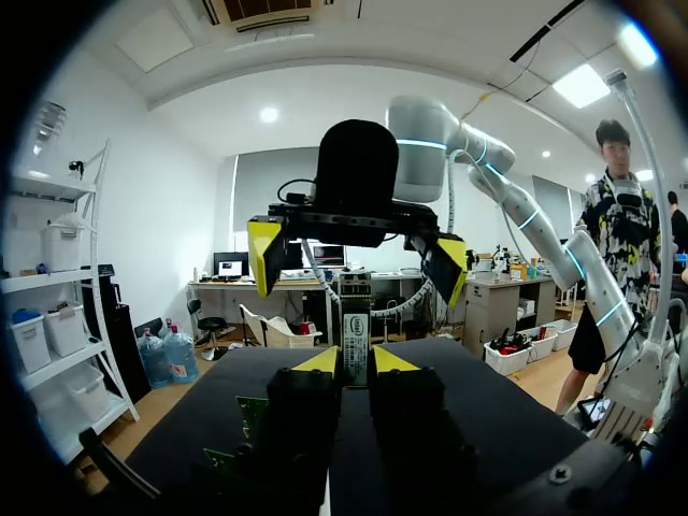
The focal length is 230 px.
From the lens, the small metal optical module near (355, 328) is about 0.10 m away.
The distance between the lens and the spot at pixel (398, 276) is 2.50 m.
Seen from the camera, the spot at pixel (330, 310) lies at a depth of 2.36 m.
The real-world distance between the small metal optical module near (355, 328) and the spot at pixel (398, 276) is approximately 2.45 m.
